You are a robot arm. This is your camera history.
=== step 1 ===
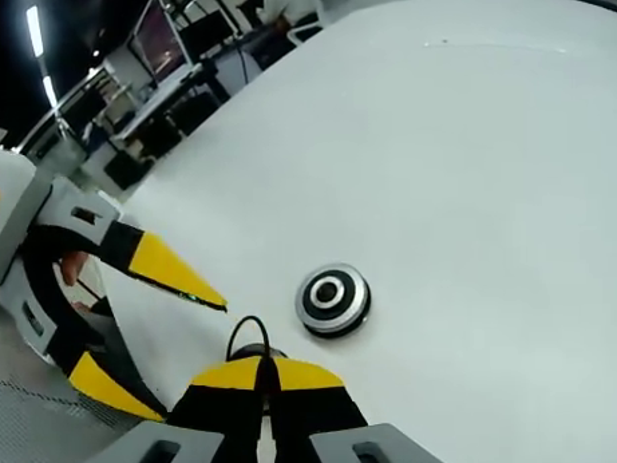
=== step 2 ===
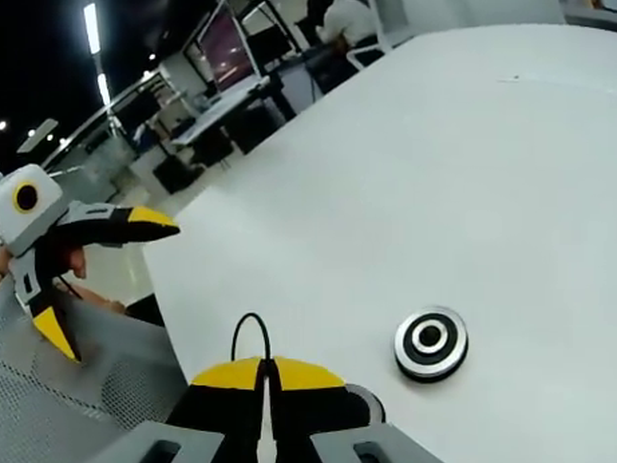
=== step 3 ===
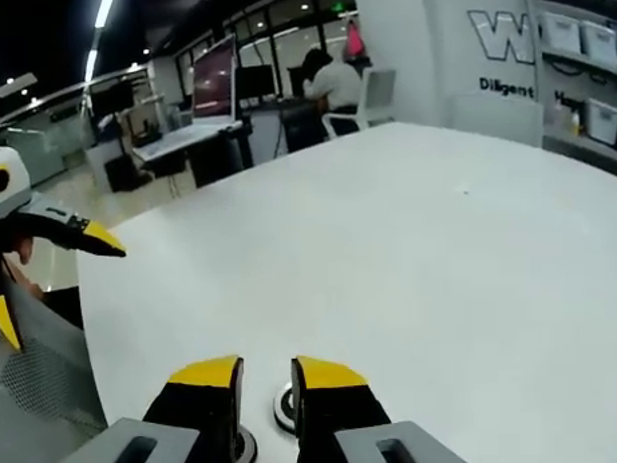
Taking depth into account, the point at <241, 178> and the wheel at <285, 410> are 21.4 inches apart.
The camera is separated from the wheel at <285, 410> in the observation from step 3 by 6.4 inches.
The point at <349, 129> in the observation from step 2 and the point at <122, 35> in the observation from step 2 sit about 167.0 inches from each other.
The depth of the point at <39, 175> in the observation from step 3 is 121.2 inches.
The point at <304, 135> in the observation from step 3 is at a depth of 82.9 inches.
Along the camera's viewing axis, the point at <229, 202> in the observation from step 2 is 17.4 inches out.
